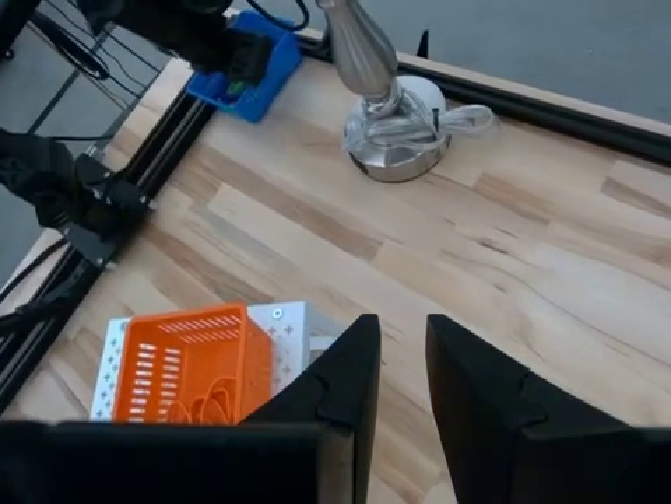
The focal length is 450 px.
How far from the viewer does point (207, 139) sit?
71.0cm

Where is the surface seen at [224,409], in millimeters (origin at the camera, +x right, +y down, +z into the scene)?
(-88, 126, 367)

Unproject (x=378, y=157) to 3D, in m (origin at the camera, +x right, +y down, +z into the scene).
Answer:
(0.050, -0.108, 0.521)

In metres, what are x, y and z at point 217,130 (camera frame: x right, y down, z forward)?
(-0.181, -0.186, 0.708)

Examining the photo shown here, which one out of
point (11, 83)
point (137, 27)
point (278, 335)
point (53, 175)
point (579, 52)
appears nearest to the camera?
point (278, 335)

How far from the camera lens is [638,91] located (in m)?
1.343

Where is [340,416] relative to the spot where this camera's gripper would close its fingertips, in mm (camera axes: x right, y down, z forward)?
(-16, 3, -49)

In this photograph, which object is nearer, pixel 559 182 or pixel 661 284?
pixel 661 284

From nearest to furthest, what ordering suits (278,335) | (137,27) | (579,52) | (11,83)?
(278,335), (137,27), (579,52), (11,83)

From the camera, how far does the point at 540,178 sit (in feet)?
1.545

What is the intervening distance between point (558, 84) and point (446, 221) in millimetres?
1253

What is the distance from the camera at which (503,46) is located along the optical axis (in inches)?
62.84

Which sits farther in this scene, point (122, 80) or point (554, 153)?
point (122, 80)

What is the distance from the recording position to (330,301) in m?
0.523

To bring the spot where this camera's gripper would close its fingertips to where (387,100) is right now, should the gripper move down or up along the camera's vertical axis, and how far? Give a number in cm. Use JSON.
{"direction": "up", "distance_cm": 18.0}

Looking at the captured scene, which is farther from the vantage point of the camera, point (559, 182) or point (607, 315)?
point (559, 182)

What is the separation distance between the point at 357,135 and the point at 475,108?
13.6 centimetres

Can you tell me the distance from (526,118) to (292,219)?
0.303 meters

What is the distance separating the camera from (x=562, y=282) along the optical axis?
0.427 m

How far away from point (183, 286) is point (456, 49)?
4.856 ft

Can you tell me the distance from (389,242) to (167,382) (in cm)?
27.1

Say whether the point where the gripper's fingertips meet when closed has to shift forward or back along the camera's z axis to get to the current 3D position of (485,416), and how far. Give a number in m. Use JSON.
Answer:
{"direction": "back", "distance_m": 0.042}

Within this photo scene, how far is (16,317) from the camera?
63.9cm

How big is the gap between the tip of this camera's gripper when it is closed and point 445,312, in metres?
0.371

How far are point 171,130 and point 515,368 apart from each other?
0.752 m

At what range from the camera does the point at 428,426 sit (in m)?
0.433

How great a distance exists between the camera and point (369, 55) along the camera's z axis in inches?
16.63
